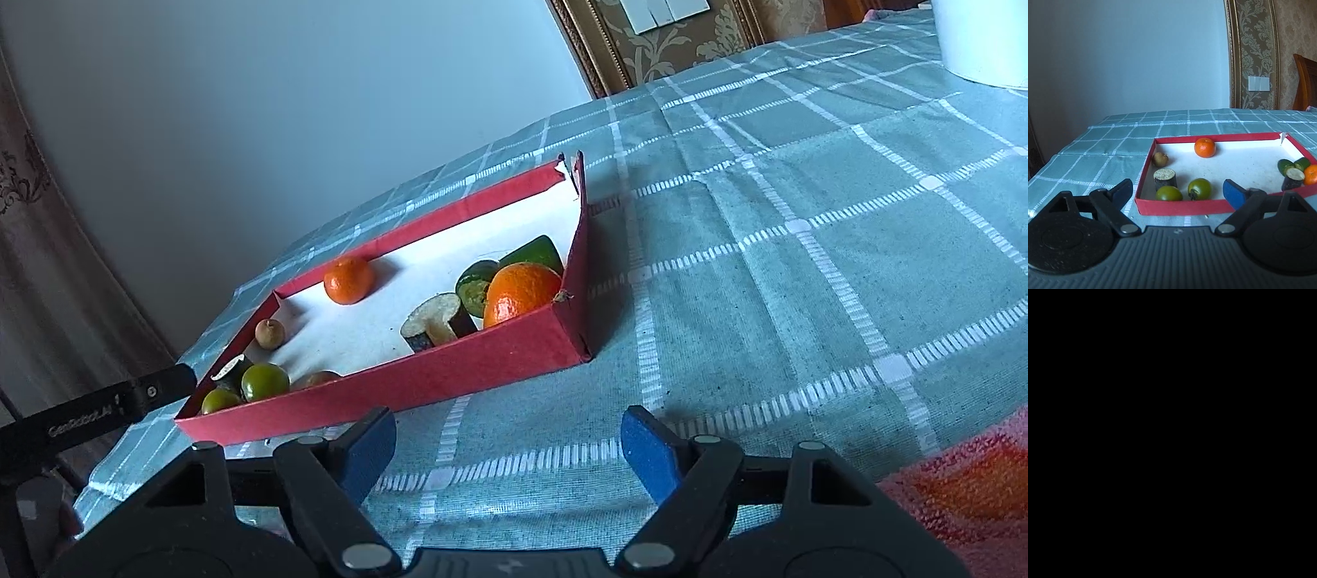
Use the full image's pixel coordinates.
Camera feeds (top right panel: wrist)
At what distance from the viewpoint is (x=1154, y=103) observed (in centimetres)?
88.5

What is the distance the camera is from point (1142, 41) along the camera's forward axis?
73.6 cm

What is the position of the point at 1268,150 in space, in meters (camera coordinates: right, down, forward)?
(0.219, 0.015, 0.337)

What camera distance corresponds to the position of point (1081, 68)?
2.396 ft

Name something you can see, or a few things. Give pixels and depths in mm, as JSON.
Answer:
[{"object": "red tray", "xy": [1183, 208], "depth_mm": 196}]

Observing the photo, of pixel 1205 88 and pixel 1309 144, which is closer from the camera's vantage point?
pixel 1309 144

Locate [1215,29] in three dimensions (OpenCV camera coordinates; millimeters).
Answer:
(234, -641, 746)

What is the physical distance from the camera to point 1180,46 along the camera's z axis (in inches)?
30.51

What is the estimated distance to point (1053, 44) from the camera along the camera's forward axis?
624mm

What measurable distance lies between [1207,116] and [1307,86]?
93.2 cm

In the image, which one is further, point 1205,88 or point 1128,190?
point 1205,88

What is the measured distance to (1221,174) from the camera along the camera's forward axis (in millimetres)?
282

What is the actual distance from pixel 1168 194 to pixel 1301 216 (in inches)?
6.70

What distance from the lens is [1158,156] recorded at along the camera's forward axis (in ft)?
1.01

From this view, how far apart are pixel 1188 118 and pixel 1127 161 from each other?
1.048 ft

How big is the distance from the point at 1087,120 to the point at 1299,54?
160.6 centimetres

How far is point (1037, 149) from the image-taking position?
0.80 meters
